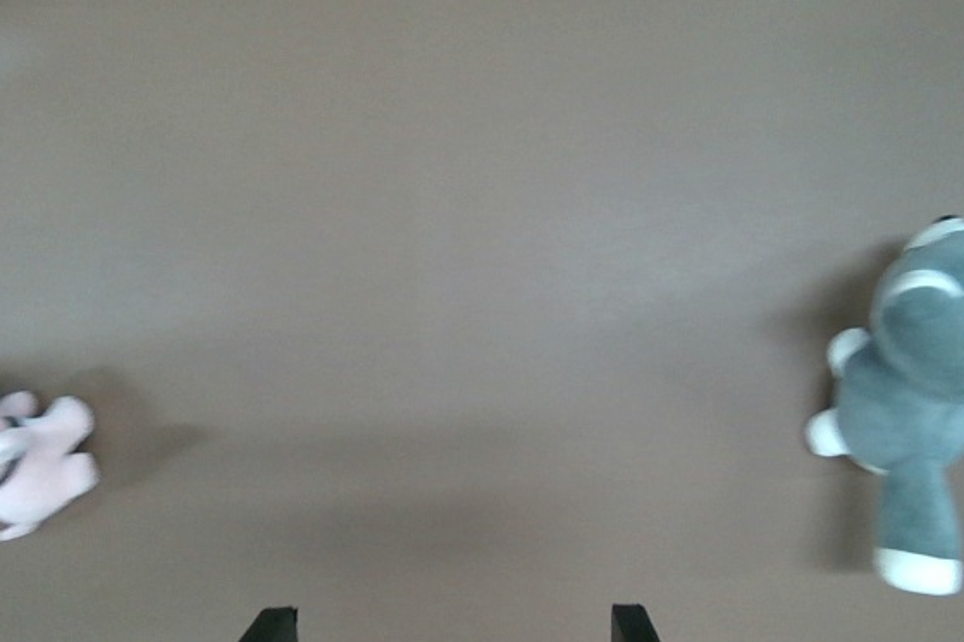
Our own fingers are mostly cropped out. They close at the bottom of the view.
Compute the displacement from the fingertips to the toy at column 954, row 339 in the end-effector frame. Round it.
12 inches right, 2 inches up, 11 inches forward
